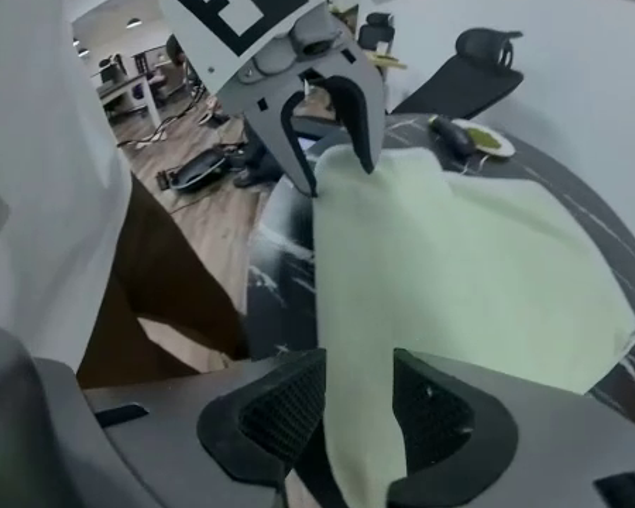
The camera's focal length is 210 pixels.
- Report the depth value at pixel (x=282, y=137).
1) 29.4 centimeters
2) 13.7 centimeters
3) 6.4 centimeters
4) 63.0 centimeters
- 2)
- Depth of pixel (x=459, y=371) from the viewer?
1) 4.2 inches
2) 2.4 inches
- 2)
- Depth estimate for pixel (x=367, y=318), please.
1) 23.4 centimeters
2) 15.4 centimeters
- 2)
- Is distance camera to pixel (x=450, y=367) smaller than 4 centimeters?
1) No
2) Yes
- 1)
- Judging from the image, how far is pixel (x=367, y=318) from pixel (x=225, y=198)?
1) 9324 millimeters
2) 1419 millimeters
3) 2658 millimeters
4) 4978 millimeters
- 2)
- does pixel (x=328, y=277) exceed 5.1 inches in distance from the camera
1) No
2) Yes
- 2)
